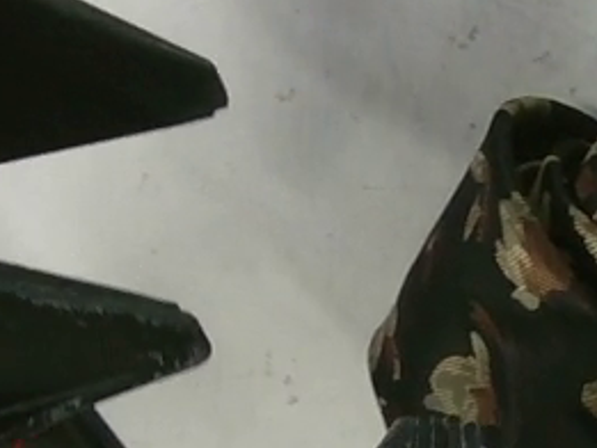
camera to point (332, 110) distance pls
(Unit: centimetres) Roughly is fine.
I'd estimate 29 centimetres.
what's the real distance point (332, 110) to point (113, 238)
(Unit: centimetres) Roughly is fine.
About 16 centimetres apart.
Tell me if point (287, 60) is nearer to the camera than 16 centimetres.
No
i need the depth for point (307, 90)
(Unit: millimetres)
Its depth is about 294 millimetres.
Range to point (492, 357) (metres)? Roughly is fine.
Roughly 0.18 metres from the viewpoint.
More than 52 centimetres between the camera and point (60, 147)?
No
